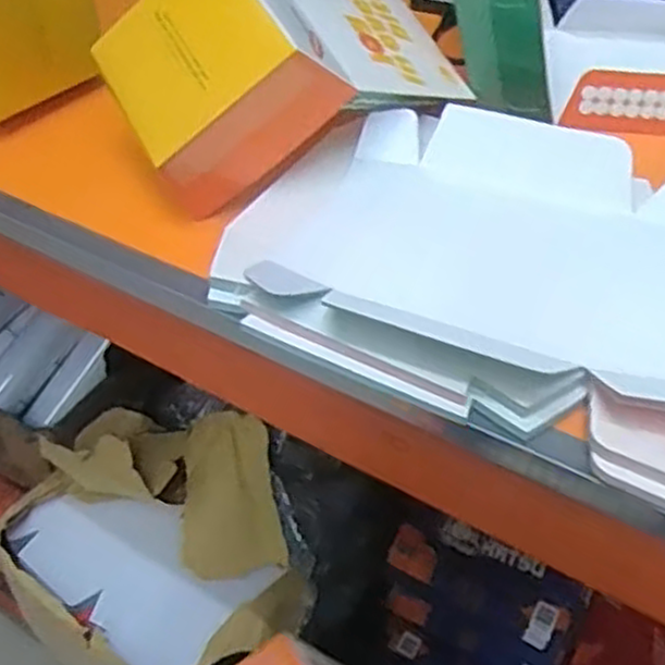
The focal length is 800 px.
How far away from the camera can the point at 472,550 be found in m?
0.832

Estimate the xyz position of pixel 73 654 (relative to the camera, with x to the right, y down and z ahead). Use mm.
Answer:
(-268, 329, 836)

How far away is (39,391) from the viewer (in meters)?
1.057

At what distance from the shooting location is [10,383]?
1.039 meters

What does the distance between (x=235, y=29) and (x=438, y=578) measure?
0.638 meters

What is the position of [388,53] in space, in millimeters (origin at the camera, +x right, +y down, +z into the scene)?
(30, -155, 432)

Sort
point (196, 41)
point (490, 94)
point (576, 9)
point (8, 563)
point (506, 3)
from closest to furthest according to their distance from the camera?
point (196, 41)
point (506, 3)
point (490, 94)
point (576, 9)
point (8, 563)

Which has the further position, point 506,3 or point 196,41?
point 506,3

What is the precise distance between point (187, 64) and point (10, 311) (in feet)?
2.590

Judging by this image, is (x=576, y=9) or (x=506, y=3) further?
(x=576, y=9)

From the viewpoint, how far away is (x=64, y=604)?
32.61 inches

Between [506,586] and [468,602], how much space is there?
0.042 m

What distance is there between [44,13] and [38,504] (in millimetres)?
627

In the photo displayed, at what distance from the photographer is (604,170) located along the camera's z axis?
1.288 ft

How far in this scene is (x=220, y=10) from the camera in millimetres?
369

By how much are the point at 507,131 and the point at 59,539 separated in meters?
0.727

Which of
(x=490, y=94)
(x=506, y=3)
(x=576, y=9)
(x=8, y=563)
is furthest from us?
(x=8, y=563)

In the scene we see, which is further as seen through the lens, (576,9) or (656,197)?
(576,9)

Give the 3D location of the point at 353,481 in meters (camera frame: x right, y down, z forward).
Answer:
(0.022, 0.166, 0.920)

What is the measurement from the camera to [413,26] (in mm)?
472

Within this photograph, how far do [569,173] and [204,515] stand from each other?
2.032 feet

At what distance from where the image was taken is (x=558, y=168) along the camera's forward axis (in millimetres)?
400

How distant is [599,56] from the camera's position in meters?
0.537
